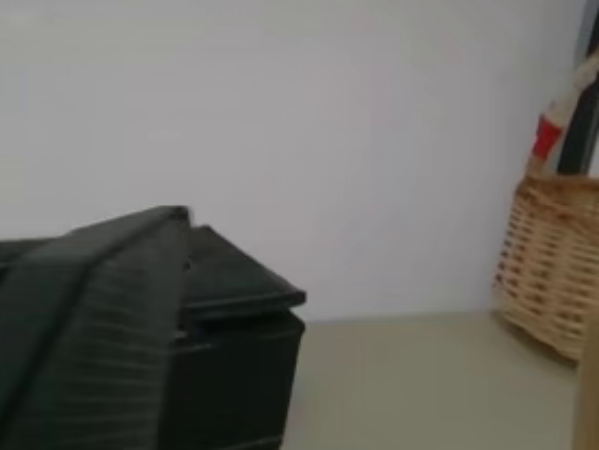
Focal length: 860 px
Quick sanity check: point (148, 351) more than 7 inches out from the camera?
No
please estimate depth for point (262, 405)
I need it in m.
0.460 metres
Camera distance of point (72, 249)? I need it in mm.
83 millimetres
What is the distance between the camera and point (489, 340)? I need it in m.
0.612 metres
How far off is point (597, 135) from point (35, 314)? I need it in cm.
88.7 centimetres
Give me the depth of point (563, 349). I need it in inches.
22.4 inches
